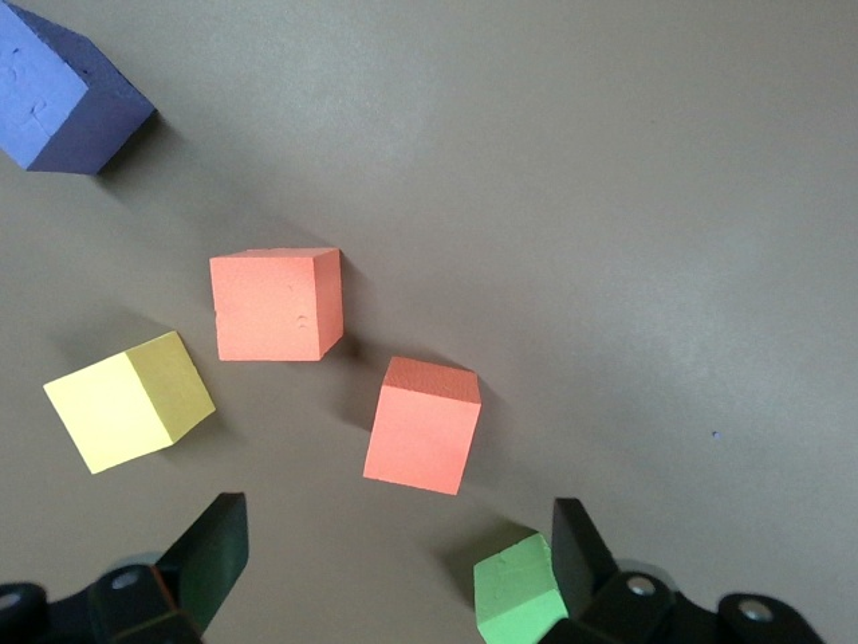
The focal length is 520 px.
If image x increased to the left instead, would the x of the purple block at pixel (52,89) minus the x of the green block at pixel (515,603) be negative or positive?
Answer: positive
After giving the photo a quarter turn to the right, is the gripper below or above the yellow block at pixel (129,400)?
Answer: below
After the wrist spins the camera half a turn around its viewing axis, where would the green block at pixel (515,603) be relative to the purple block at pixel (52,89): left or right?
Answer: left
If the goal is to get the yellow block at pixel (129,400) farther from the photo's vertical midline, should I tap its left or right side?
Answer: right
Counting pixel rows from the top of the image, which of the green block at pixel (515,603) or the yellow block at pixel (129,400) has the higher row index?
Answer: the green block
